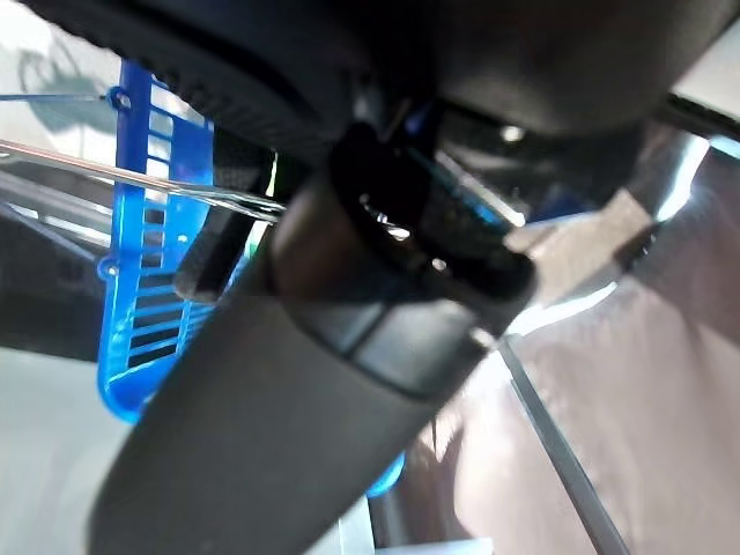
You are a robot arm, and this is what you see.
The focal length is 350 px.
Does the camera see pixel column 27, row 290 from a shorter distance than pixel column 562, row 250? Return a boolean.

true

Camera-to-pixel column 47, row 426 range? I need it in cm. Digits only.

53.6

Compare the depth of pixel column 571, row 417 and pixel column 715, row 420. Which is farther?

pixel column 571, row 417

